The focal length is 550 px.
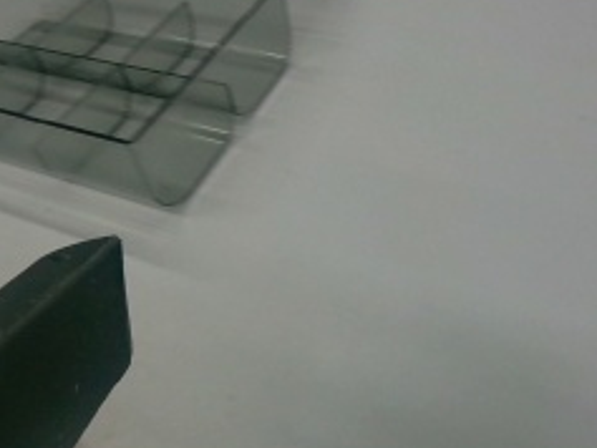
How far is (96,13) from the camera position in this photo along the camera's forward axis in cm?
32.4

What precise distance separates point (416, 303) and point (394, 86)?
12.4cm

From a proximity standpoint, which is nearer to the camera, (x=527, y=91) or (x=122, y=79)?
(x=527, y=91)

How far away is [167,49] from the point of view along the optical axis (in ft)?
1.03

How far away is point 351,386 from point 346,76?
0.17m

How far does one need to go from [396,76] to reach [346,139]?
0.170ft

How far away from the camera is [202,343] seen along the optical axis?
19.6 cm

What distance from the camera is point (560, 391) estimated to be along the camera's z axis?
0.550ft

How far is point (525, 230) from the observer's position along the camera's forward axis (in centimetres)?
20.8

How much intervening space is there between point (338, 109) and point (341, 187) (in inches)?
2.03

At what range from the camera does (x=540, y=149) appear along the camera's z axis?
0.765 feet

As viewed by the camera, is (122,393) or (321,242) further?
(321,242)

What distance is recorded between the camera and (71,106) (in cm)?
29.0

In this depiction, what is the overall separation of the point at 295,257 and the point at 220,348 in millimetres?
45

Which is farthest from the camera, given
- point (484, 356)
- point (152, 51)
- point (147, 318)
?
point (152, 51)

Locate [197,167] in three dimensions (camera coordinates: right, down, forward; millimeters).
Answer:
(-43, -24, 239)

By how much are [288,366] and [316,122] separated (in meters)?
0.12

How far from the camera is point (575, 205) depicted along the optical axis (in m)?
0.21

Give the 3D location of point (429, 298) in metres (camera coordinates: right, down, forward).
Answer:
(0.047, 0.027, 0.194)

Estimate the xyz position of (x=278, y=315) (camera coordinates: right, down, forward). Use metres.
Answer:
(-0.007, 0.033, 0.198)

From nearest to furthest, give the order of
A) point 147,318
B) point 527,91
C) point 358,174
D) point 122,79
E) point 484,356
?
point 484,356 < point 147,318 < point 358,174 < point 527,91 < point 122,79

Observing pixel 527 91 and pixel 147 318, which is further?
pixel 527 91

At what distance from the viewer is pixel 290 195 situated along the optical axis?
0.23m
